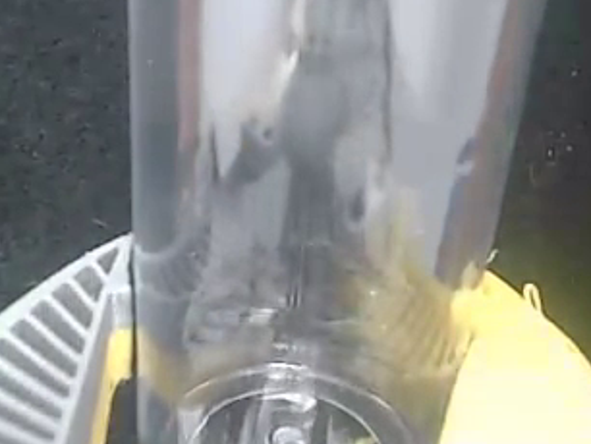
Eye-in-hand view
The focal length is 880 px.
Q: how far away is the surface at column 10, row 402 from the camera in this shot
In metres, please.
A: 0.098 m.
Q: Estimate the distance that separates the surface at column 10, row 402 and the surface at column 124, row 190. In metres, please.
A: 0.069 m.
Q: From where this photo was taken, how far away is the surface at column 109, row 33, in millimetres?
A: 156 mm.
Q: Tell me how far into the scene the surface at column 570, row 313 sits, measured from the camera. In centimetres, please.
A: 17.8 cm.
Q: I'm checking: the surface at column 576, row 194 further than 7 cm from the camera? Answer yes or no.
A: Yes.
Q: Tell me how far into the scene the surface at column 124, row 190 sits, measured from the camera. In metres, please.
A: 0.162 m.
